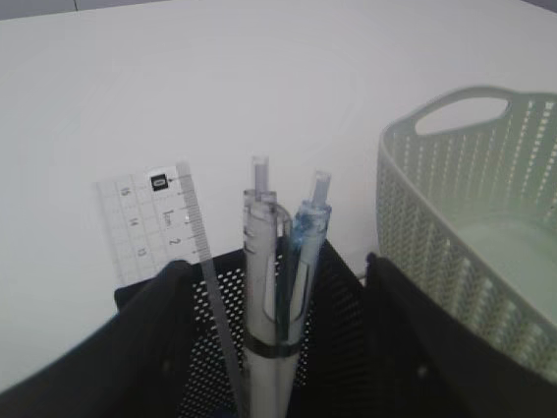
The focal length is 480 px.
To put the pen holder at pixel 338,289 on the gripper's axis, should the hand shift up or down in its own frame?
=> Go down.
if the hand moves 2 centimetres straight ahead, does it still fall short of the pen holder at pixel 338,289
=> Yep
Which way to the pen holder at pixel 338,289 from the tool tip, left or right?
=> Right for the pen holder at pixel 338,289.
